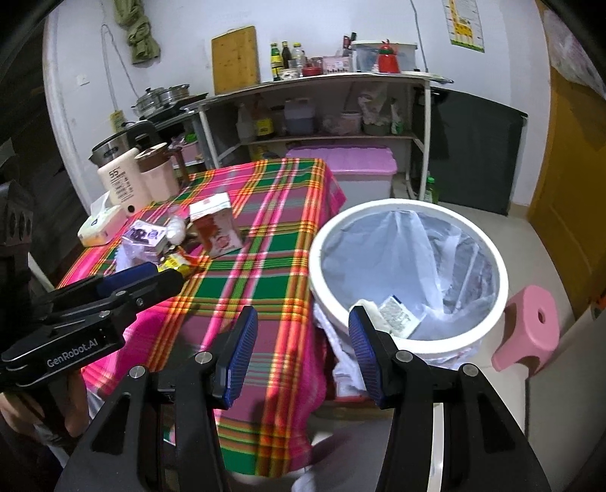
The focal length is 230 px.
Operator: Tell me whether pixel x=463, y=254 is closer to the camera than pixel x=280, y=64.
Robot: Yes
Operator: How far does pixel x=450, y=310 sit from pixel x=276, y=324? [m] No need to be exact. Tell me briefly.
Robot: The real-world distance between pixel x=276, y=324 and pixel x=450, y=310 is approximately 0.28 metres.
Operator: In this picture, how far from the camera is pixel x=124, y=230? [m] No need to be exact. Tell me briefly.
Robot: The depth of pixel x=124, y=230 is 0.42 metres.
Operator: Can you measure pixel x=280, y=64 to pixel x=329, y=56? [m] No need to be exact. Tell me briefly.
Robot: Pixel x=280, y=64 and pixel x=329, y=56 are 0.27 metres apart.
Operator: Is it pixel x=450, y=310 or pixel x=276, y=324 that's closer to the camera? Tell me briefly.
Robot: Between pixel x=450, y=310 and pixel x=276, y=324, the one closer to the camera is pixel x=276, y=324.
